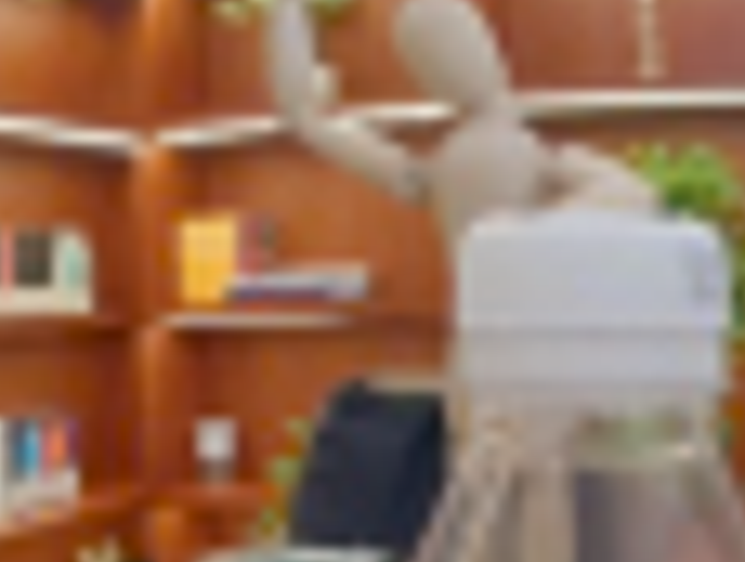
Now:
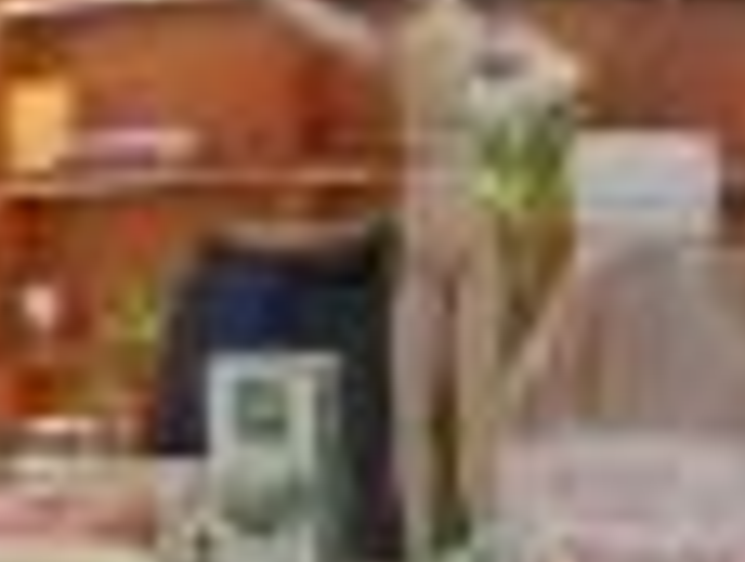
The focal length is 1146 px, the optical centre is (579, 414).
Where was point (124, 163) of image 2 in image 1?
[296, 298]
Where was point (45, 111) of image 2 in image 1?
[215, 243]
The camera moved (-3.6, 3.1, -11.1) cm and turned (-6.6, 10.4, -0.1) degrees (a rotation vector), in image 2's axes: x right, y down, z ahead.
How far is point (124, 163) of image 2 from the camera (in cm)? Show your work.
Same point in image 1: (296, 298)
Lens distortion: too large to triangulate
Depth ≈ 244.7 cm
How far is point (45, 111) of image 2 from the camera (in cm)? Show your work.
Same point in image 1: (215, 243)
Lens distortion: too large to triangulate
Depth ≈ 236.4 cm
